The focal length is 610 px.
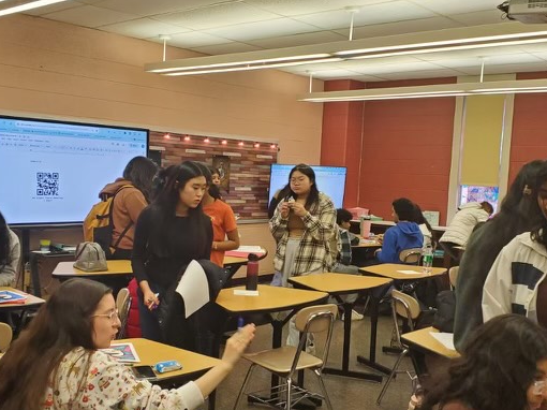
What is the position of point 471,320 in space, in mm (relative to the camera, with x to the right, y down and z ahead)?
(877, 511, 2652)

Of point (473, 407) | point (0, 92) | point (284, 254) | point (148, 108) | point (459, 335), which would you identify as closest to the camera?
point (473, 407)

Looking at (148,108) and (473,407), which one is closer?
(473,407)

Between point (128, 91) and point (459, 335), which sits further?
point (128, 91)

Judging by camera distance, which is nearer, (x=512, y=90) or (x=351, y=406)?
(x=351, y=406)

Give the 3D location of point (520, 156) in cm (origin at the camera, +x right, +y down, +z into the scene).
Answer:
(335, -66, 819)

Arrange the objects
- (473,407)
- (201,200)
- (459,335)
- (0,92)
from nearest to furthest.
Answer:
(473,407) < (459,335) < (201,200) < (0,92)

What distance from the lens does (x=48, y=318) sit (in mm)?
1984

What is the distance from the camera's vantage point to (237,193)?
841cm

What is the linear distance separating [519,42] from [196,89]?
170 inches

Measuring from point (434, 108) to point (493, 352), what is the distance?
7.74m

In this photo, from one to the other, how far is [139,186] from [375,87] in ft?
17.1

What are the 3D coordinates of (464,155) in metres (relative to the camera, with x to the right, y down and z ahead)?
(2.73, -0.71, 8.63)

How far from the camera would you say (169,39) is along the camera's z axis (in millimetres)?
7024

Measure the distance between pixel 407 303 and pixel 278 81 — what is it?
511cm

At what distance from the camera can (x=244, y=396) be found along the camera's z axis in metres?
4.34

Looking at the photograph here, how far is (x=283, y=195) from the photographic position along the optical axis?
519cm

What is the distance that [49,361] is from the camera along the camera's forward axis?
1907 mm

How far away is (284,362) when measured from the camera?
3.64 m

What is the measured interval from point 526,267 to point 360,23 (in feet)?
14.1

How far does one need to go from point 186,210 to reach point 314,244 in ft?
5.24

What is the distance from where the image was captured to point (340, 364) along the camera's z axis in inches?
204

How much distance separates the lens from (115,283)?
16.2ft
